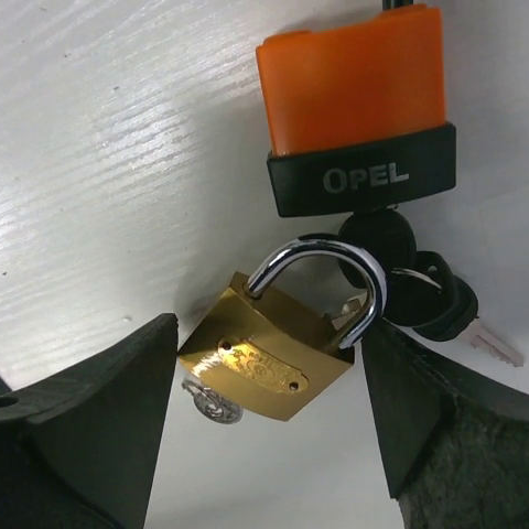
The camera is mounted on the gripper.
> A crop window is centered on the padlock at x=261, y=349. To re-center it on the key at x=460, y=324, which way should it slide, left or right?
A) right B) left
A
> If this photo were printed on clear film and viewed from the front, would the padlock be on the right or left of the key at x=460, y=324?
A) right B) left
B
